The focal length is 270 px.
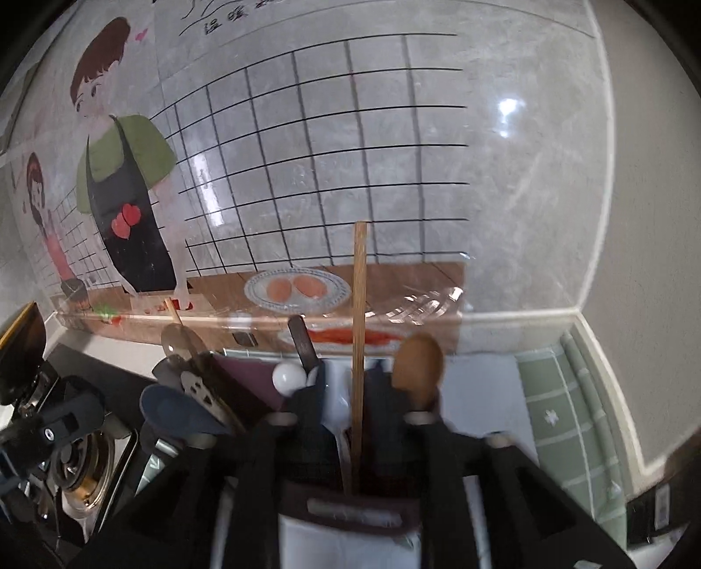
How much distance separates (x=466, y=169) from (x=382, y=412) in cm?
17.9

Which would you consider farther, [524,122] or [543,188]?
[543,188]

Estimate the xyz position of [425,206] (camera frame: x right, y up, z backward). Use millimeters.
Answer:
(60, 72, -199)

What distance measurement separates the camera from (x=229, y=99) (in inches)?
6.36

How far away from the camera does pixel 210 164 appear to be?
200mm

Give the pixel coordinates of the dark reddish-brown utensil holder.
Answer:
(351, 490)

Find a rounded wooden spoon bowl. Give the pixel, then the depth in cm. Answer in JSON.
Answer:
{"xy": [416, 363], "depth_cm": 13.4}

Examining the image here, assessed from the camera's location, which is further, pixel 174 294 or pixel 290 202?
pixel 174 294

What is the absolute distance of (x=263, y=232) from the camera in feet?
0.779

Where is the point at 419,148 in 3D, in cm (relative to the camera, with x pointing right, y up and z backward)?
(5.1, 11.0, -17.2)

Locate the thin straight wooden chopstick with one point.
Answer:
(359,333)

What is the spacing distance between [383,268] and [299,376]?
0.126 m

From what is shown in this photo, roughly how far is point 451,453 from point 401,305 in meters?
0.196

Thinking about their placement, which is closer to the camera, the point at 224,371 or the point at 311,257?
the point at 224,371

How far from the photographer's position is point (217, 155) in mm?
194

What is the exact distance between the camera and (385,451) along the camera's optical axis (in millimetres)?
73

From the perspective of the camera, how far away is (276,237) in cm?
23.7

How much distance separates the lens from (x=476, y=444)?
0.074m

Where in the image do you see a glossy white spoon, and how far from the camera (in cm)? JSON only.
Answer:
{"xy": [286, 377], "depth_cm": 15.7}

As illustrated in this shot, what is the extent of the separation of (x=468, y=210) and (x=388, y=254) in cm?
7.9

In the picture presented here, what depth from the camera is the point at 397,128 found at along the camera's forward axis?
166mm
